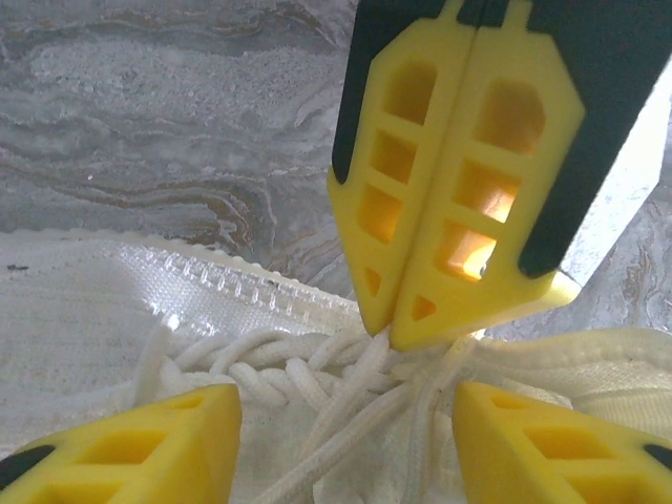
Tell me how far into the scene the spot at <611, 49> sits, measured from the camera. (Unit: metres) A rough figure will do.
Depth: 0.05 m.
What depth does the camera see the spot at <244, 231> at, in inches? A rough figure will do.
I'd say 7 in.
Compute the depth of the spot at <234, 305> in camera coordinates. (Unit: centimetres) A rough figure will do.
That's 14 cm.
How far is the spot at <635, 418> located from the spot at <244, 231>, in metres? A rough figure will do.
They're about 0.15 m apart.
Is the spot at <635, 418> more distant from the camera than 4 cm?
Yes
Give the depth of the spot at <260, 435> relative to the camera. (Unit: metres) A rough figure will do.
I'd say 0.10 m.
